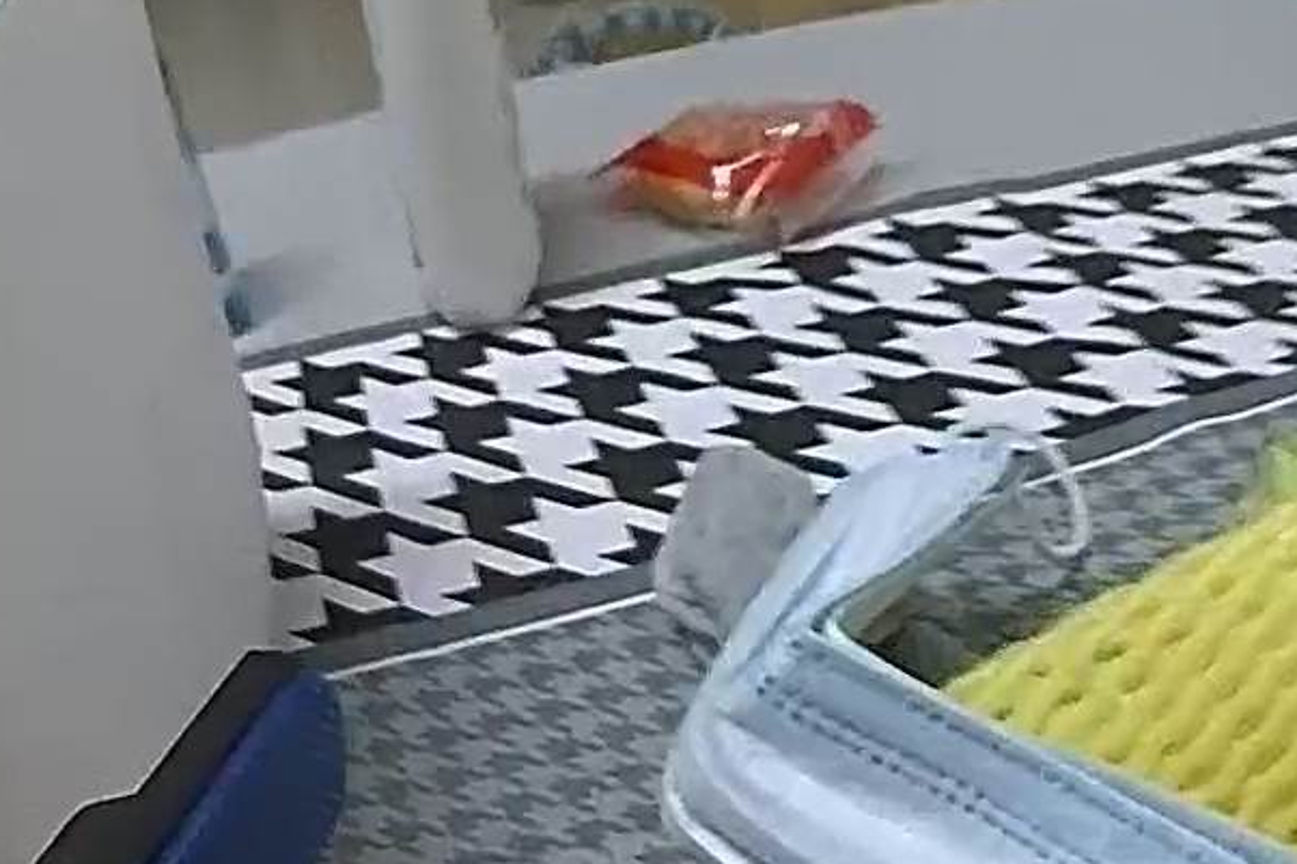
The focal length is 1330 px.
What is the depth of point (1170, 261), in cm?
38.9
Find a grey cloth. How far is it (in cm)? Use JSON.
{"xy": [746, 531], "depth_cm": 26.4}
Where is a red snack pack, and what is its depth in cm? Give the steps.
Position in the image: (746, 164)
Edge pixels: (610, 177), (857, 160)
Apparent size = √((857 - 610)² + (177 - 160)²) = 248 px
Real size ≈ 7.9 cm
Distance from the camera = focal length · real size / apparent size = 1330 · 7.9 / 248 = 42.4 cm
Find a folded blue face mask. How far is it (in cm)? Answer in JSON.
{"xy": [983, 832], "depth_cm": 16.3}
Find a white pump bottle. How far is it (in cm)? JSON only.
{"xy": [436, 37], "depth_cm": 32.4}
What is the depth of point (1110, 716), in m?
0.173
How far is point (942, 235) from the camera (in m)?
0.403
